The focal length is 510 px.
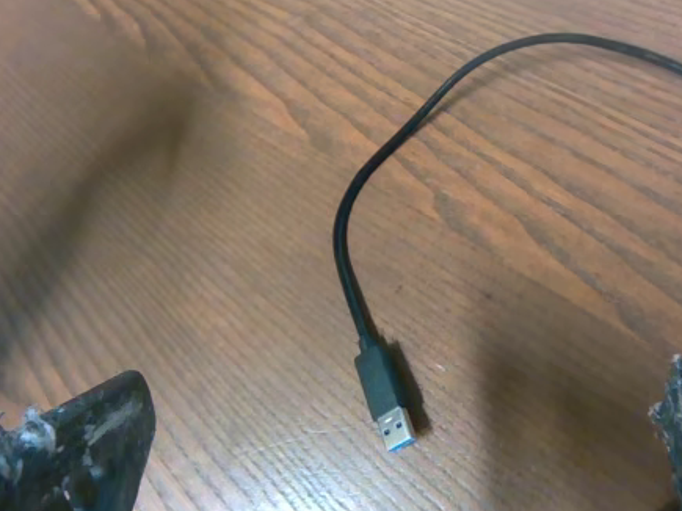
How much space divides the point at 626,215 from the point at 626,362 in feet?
0.202

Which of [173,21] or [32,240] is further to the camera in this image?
[173,21]

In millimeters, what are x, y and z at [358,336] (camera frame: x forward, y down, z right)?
(217, 34, 8)

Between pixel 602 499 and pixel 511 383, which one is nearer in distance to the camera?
pixel 602 499

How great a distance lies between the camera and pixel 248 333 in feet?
0.768

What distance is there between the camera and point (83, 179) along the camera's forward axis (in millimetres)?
313

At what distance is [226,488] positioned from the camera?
209mm

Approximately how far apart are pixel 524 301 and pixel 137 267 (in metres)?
0.192

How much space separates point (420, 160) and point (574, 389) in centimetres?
12.3

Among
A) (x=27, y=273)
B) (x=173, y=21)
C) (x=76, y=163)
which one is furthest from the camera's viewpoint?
(x=173, y=21)

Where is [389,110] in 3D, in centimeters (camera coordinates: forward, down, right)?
(26.2, -7.5, 2.6)

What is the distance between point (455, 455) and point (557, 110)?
0.161 meters

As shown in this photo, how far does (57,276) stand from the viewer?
0.940 ft

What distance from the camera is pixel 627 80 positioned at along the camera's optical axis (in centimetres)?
22.4

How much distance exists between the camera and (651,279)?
18.6 centimetres

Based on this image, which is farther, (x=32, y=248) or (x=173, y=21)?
(x=173, y=21)

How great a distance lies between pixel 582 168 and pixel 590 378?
0.092 metres

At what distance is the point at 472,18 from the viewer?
27.1cm

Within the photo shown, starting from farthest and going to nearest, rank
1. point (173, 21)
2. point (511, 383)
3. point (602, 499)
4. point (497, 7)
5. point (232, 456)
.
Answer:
point (173, 21), point (497, 7), point (232, 456), point (511, 383), point (602, 499)

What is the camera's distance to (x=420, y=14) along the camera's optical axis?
0.932ft

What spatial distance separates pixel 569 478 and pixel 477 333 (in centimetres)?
6.1

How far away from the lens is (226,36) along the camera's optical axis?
329mm

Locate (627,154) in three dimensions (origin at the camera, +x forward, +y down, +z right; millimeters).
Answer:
(209, -44, 126)
